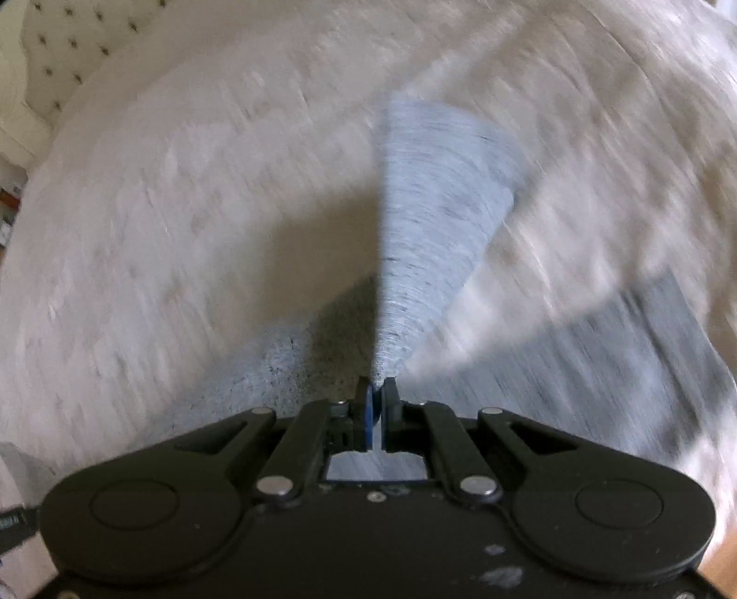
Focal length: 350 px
Can you tell how far the spot at (x=343, y=416) is from the camera? Answer in a sentence. -> I'd estimate 0.096 meters.
Can you tell how far the spot at (x=531, y=48) is from the camera? Answer in a sentence. -> I'd estimate 0.264 meters.
Can you tell how far the spot at (x=197, y=351) is from the camera? Answer in a sentence. -> I'd estimate 0.296 meters.
Can you tell how far the spot at (x=316, y=445) is from the camera? Answer in a sentence. -> I'd estimate 0.072 meters.
Can you tell how far the spot at (x=134, y=160) is from the camera? Answer in a sentence. -> I'd estimate 0.487 meters.
